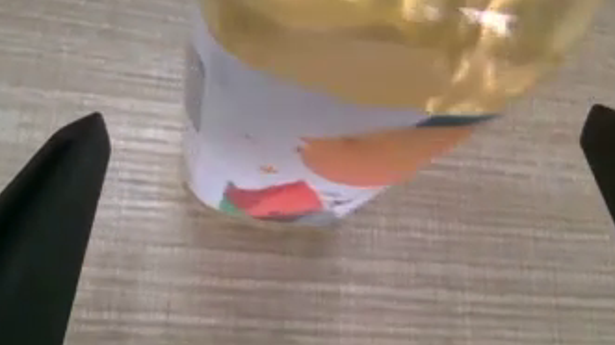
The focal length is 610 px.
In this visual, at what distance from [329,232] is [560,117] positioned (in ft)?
0.345

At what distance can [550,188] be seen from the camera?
23.2 centimetres

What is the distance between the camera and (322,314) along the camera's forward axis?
0.205m

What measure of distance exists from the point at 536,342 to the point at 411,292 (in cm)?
4.8

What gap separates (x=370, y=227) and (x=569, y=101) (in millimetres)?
99

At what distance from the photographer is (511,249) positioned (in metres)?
0.223

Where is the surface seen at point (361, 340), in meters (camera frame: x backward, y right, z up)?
(-0.206, 0.018, -0.057)

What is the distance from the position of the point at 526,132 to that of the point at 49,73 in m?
0.176

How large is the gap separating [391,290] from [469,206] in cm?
4.3

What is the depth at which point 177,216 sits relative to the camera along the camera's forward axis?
201mm

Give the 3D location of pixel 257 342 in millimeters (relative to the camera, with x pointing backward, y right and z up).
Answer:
(-198, -16, -55)

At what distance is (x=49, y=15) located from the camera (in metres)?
0.206

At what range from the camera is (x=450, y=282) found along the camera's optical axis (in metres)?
0.216

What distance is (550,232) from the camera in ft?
0.746

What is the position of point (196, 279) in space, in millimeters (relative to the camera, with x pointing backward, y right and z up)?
(-198, -36, -35)

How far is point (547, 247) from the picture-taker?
226 millimetres

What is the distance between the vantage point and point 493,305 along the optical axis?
0.216 metres
